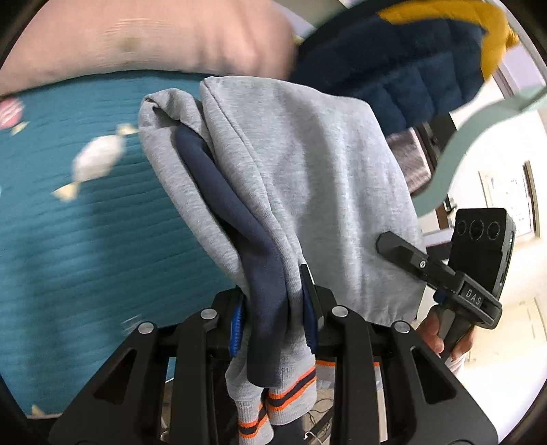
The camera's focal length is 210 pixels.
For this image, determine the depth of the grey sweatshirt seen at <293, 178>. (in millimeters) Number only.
166

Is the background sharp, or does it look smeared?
Smeared by motion blur

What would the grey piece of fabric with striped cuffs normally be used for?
Wearing as clothing

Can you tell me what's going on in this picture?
A black gripper is holding up a grey garment with navy and orange striped trim above a blue patterned surface, with other fabrics and a hand on a black handle nearby.

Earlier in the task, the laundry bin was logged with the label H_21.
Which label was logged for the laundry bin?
H_21

